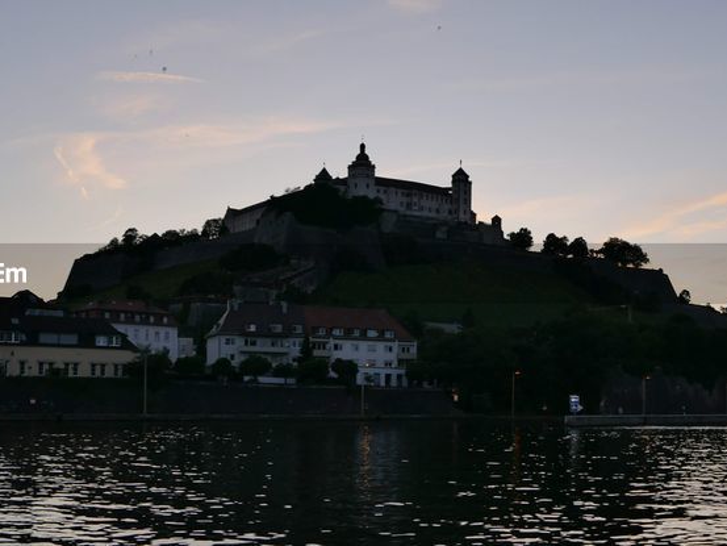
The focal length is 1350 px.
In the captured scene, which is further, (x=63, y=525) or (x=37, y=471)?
(x=37, y=471)

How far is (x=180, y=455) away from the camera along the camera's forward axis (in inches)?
2453

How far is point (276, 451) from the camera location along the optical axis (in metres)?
67.5

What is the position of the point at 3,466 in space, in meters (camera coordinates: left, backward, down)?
(14.47, -53.34, 7.83)

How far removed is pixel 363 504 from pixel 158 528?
9.01 m

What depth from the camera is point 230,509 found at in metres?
38.7

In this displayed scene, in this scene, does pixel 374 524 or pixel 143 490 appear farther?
pixel 143 490

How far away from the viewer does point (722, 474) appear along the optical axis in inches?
2402

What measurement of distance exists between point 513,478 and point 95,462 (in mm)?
17235

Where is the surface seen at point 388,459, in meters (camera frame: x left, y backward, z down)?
(-1.12, -63.74, 8.70)

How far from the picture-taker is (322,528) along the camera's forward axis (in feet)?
114

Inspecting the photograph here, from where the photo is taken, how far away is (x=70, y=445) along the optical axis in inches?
2725

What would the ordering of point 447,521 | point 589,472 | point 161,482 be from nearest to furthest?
1. point 447,521
2. point 161,482
3. point 589,472

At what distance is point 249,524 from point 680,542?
10.7 m

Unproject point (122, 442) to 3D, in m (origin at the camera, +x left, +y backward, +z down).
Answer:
(13.05, -72.84, 9.28)

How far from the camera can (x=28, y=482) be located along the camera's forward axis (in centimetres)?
4622

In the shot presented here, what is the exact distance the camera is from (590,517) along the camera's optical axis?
4047 centimetres

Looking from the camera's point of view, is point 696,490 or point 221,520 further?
point 696,490

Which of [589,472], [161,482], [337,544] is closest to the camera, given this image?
[337,544]

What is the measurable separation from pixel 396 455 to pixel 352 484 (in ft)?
62.4

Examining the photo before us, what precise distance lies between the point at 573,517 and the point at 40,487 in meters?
17.2

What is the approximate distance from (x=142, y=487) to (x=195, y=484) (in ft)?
7.16

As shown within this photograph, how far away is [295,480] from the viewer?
4952 cm
